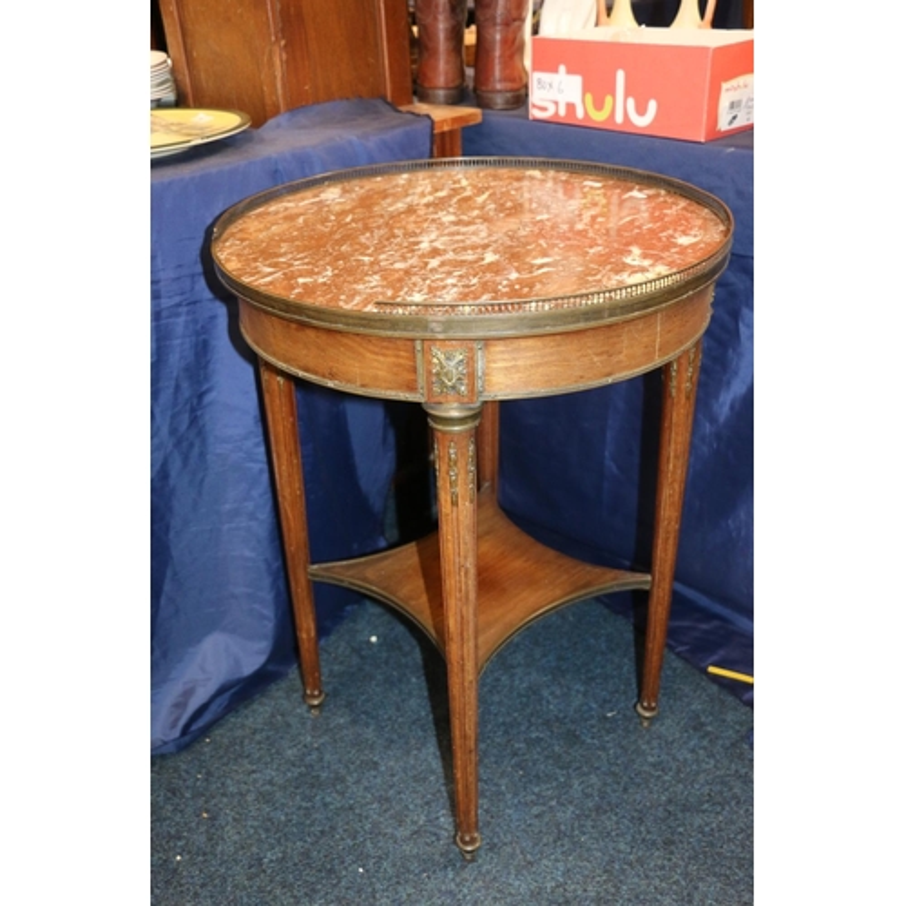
For the log: distance between the tapered wooden leg at column 461, row 600 and the red box at column 647, row 80? Round it. Tell me briefly.

About 0.8 meters, straight-line.

distance from camera to the marble top at column 472, row 238? Round it. Tell me briefly.

That's 1.7 meters.

From where this photo was taken, how far away is the red box? Round it. Tell me briefly.

The camera is 2.0 meters from the red box.

Is the point at column 192, row 366 more than 3 meters from where the picture was taken? (yes/no)

No

